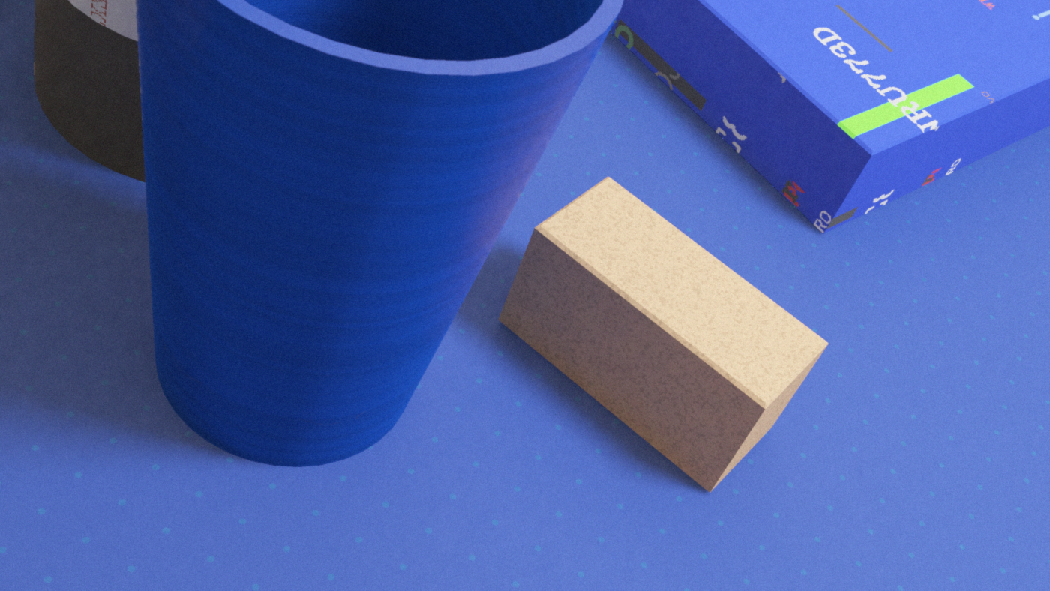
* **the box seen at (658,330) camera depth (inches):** 11.1
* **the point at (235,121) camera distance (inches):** 7.8
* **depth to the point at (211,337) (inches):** 9.5
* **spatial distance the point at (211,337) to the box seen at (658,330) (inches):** 3.7
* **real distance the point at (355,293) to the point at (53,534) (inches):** 3.0
